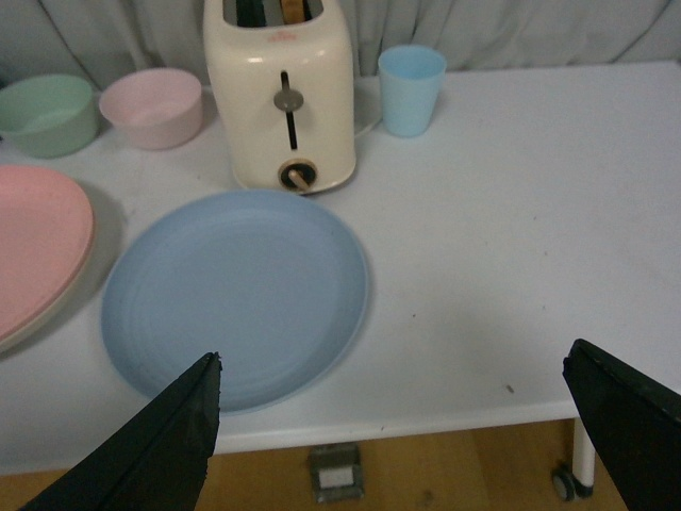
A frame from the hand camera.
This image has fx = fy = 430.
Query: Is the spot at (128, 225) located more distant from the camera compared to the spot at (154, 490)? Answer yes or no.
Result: Yes
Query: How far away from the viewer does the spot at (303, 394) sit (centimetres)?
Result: 32.9
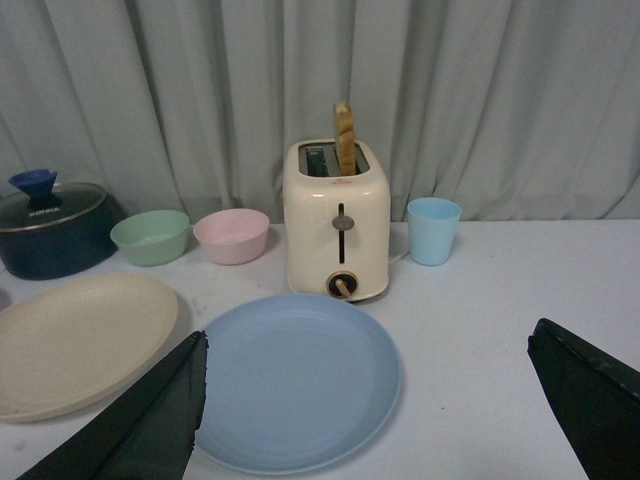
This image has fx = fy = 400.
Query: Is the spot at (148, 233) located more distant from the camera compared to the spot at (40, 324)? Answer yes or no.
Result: Yes
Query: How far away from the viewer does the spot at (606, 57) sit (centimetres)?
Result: 54.8
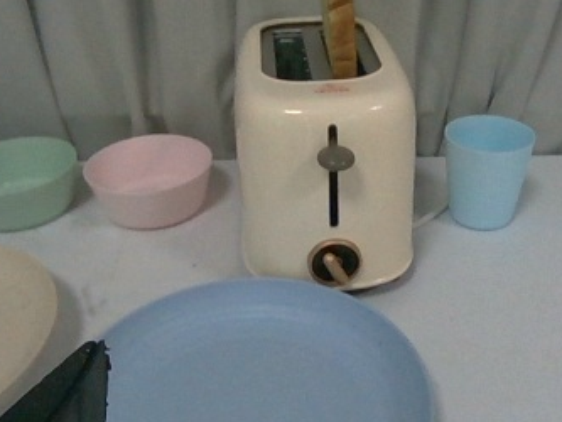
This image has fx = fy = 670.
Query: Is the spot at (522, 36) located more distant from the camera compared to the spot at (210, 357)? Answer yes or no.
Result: Yes
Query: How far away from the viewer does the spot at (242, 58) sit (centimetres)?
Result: 52.7
